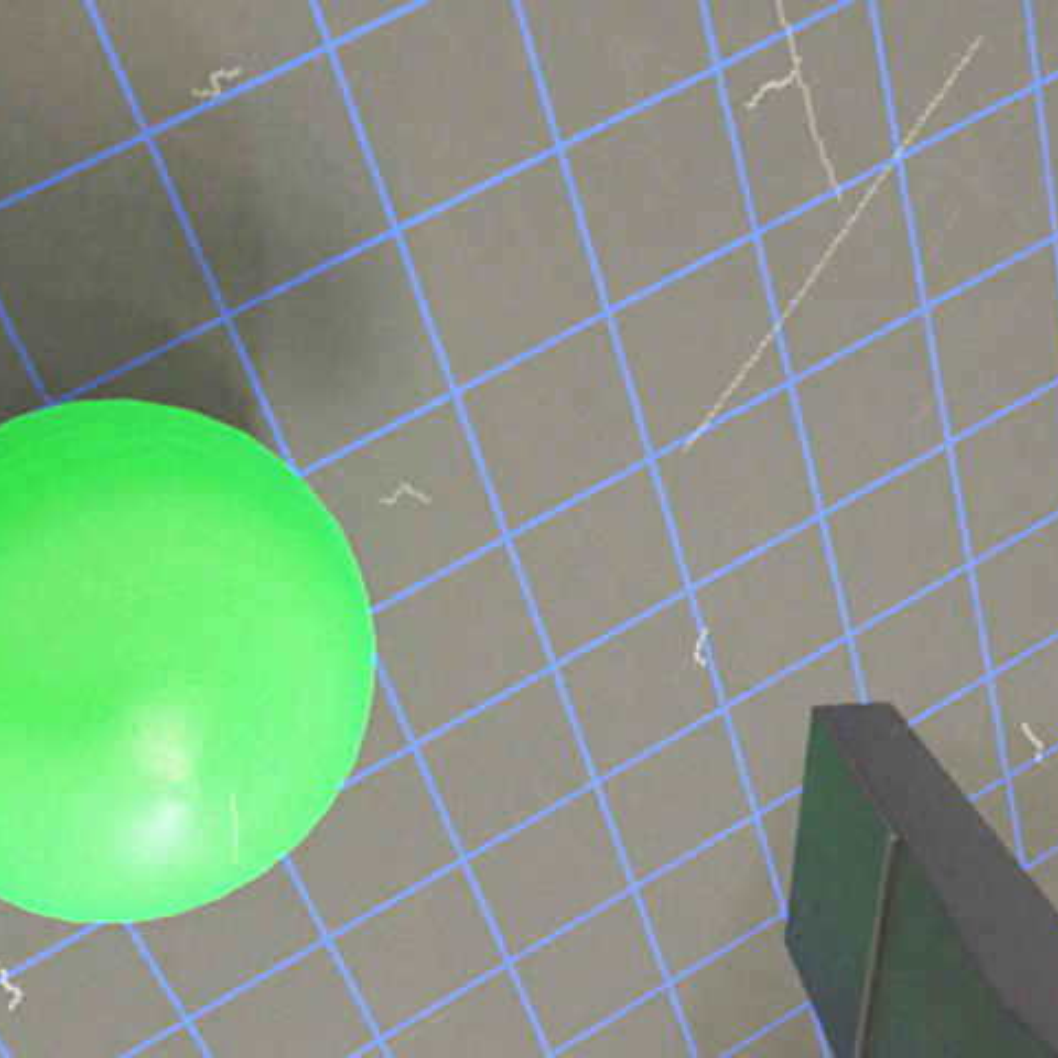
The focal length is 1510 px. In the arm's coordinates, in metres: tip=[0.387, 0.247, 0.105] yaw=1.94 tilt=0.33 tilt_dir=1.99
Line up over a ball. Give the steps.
Ball: at (111, 660)
Going straight down, the gripper lands at: (108, 665)
Gap right in the picture ≈ 0.000 m
Gap up in the picture ≈ 0.000 m
Picture right, in the arm's axes = (cos(yaw), sin(yaw)) = (cos(1.94), sin(1.94)) = (-0.361, 0.933)
Picture up, in the arm's axes = (-sin(yaw), cos(yaw)) = (-0.933, -0.361)
Move = gap right · picture right + gap up · picture up = 0.000 · (-0.361, 0.933) + 0.000 · (-0.933, -0.361) = (0.000, 0.000) m
New position = tip + move = (0.387, 0.247) + (0.000, 0.000) = (0.387, 0.247) m
Length of the move = √(0.000² + 0.000²) = 0.000 m
Lined up to begin with (within 0.02 m)? 0.000 < 0.02, so yes
